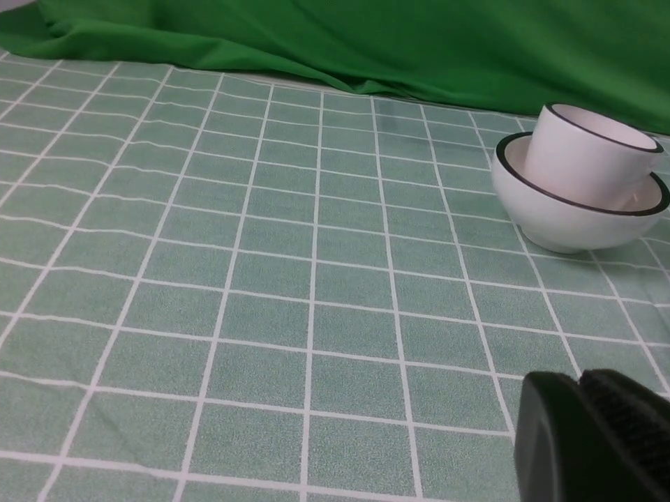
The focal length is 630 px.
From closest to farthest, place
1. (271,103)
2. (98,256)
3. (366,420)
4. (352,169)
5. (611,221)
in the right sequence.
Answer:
(366,420), (98,256), (611,221), (352,169), (271,103)

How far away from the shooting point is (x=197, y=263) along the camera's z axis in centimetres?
35.7

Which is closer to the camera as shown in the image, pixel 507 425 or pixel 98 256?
pixel 507 425

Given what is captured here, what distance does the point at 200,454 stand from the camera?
256 mm

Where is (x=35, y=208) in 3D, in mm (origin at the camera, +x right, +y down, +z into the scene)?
(-179, -25, 376)

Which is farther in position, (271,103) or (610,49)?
(610,49)

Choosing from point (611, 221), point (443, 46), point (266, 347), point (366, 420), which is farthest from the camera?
point (443, 46)

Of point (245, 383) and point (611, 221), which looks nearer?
point (245, 383)

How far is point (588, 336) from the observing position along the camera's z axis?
14.28 inches

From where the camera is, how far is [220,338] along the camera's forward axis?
31.2 cm

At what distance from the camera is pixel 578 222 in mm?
384

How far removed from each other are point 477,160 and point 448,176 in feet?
0.15

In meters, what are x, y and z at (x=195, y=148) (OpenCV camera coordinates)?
(-0.104, -0.077, 0.472)

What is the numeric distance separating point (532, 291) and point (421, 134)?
0.22 m

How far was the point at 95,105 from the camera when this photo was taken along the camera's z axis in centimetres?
50.2

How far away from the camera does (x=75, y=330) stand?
0.30m

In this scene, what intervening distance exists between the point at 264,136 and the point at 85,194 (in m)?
0.16

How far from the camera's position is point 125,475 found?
0.795 feet

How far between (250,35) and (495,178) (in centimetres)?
30.5

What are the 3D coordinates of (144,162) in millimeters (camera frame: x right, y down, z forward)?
(-134, -62, 442)

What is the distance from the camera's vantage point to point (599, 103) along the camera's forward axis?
0.64 m

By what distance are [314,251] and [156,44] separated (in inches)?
12.07

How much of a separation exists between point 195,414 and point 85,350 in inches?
2.51
